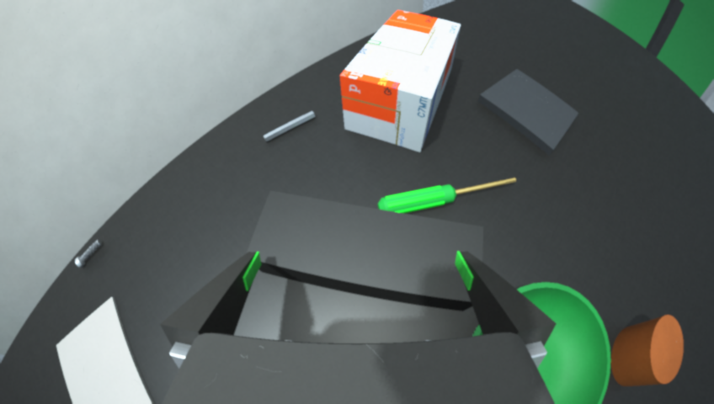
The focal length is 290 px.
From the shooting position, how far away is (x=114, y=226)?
186 millimetres

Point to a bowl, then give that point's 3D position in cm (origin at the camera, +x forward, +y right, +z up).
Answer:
(571,345), at (12.7, 13.0, -8.7)

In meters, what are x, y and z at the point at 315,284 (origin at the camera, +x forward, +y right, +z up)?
(0.159, -0.024, -0.047)

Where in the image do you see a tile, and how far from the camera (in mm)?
[102, 361], 128 mm

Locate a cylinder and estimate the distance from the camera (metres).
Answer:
[640,346], 0.100 metres

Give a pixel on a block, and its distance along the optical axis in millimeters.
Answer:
[365,250], 144 millimeters

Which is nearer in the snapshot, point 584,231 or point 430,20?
point 584,231

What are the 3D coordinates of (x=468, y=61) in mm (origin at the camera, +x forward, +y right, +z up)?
(273, 121, 153)

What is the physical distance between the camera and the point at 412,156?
0.681ft

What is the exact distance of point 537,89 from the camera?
239 millimetres

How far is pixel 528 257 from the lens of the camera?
16.6 cm

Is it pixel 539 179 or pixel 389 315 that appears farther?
pixel 539 179

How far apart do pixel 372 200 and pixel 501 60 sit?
24.1cm

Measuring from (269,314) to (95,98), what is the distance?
0.498m

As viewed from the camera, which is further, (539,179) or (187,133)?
(187,133)

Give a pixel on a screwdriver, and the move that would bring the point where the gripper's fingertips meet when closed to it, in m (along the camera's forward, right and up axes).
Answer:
(428, 197), offset (0.045, 0.044, 0.029)

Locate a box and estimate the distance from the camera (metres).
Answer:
[399,79], 0.172 metres

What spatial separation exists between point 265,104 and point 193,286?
0.166 metres

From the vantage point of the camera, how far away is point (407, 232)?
14.8cm

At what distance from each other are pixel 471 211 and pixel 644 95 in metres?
0.417

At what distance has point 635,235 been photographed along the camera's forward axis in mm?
165

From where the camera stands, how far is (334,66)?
269 mm

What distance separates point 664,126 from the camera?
23.6 centimetres
